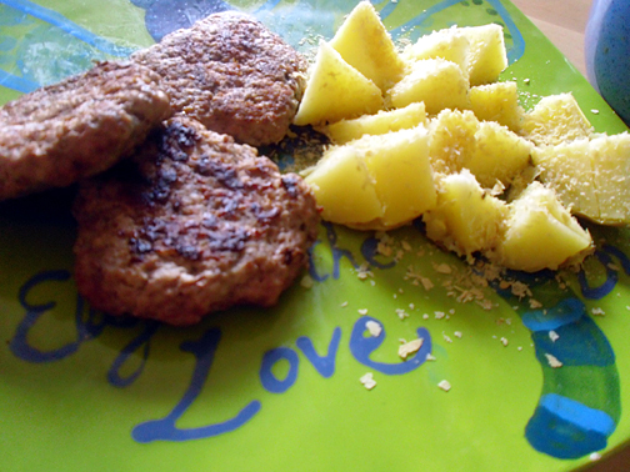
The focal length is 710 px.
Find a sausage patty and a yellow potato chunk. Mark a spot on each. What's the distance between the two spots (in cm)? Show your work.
Sausage patty: at (191, 229), depth ≈ 21.3 cm
Yellow potato chunk: at (375, 180), depth ≈ 24.0 cm
Offset in the image plane ≈ 6.0 cm
Depth offset = 24.0 − 21.3 = 2.7 cm
Total distance = √(offset in the image plane² + depth offset²) = √(6.0² + 2.7²) = 6.6 cm
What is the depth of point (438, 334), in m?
0.228
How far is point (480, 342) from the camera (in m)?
0.228
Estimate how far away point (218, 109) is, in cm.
25.4
